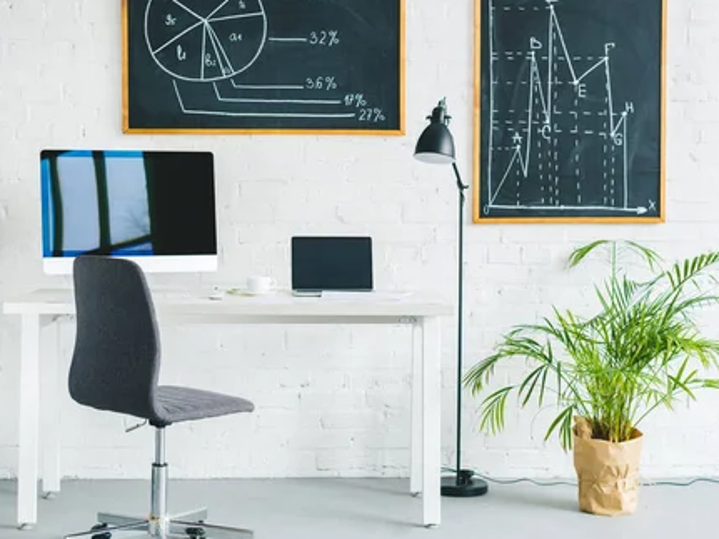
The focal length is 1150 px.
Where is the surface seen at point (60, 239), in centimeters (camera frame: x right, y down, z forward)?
(-98, -10, 373)

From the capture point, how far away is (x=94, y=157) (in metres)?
3.74

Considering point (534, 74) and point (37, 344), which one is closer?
point (37, 344)

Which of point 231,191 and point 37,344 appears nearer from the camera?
point 37,344

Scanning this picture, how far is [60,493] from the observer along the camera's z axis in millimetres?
3999

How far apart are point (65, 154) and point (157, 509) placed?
1.22 meters

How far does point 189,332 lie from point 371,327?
0.67 meters

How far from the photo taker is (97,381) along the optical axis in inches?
124

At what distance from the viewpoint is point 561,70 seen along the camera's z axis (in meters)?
4.22

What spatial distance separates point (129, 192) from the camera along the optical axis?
3.79 m

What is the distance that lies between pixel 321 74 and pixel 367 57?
0.18m

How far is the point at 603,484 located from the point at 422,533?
64 cm

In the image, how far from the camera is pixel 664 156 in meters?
4.24

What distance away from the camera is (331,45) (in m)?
4.15

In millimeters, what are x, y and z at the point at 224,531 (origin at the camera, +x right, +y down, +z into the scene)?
(-380, 737, 3241)

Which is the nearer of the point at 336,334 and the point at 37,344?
the point at 37,344

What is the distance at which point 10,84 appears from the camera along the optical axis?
409 cm

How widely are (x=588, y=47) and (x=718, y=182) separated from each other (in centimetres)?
69

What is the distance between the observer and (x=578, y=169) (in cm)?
424

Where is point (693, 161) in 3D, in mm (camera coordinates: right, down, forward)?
(1223, -398, 4279)

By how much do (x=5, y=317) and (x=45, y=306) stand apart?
0.79 metres
